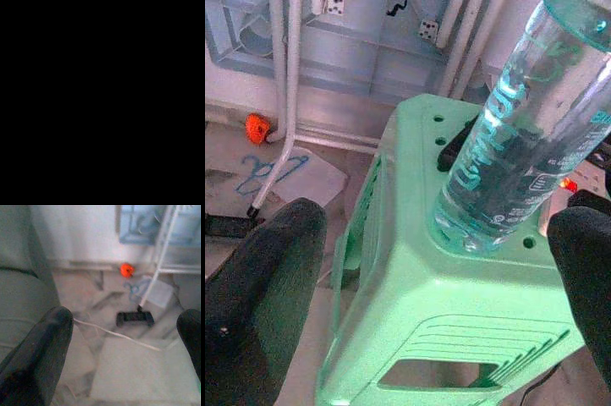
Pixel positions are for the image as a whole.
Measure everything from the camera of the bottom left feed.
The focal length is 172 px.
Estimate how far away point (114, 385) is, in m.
0.78
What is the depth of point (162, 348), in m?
0.88
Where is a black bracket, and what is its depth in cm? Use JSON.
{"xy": [135, 318], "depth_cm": 93.7}
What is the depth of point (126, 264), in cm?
112.3
